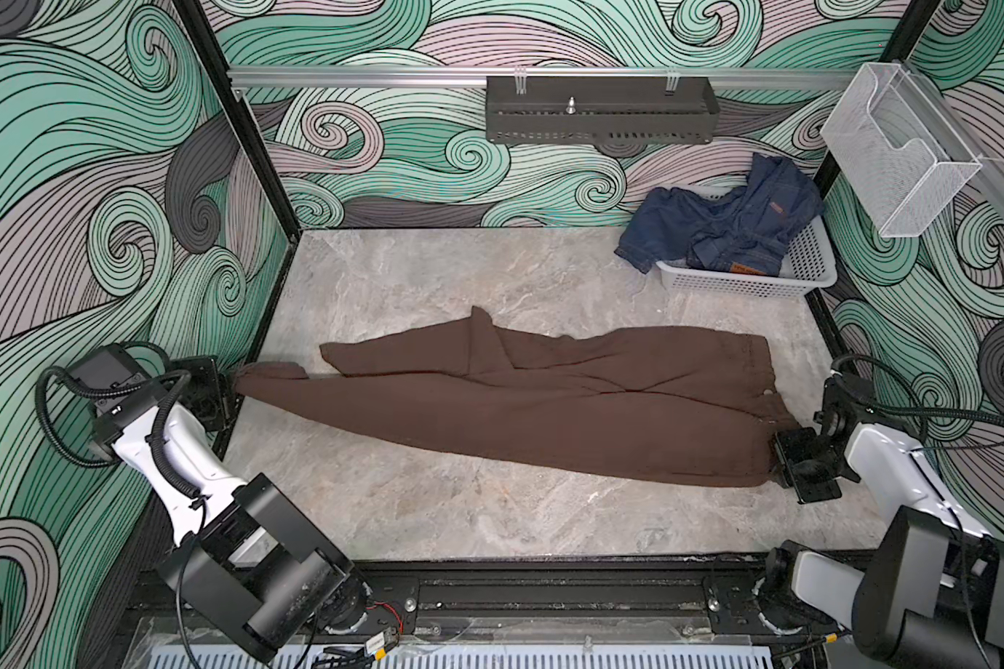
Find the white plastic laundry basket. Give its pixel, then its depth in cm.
(810, 262), 110.5 cm
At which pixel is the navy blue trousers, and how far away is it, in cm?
(746, 229), 116.1 cm
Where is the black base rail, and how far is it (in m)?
(398, 586), 0.767 m
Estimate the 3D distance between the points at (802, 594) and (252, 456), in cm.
83.5
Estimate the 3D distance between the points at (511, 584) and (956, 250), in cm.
86.1
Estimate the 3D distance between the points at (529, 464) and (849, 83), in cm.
87.3
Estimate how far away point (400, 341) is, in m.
1.042
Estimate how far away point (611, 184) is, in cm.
121.4
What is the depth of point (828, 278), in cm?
101.9
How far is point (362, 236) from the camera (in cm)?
124.0
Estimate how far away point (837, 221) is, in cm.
114.2
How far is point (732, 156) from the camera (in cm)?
114.3
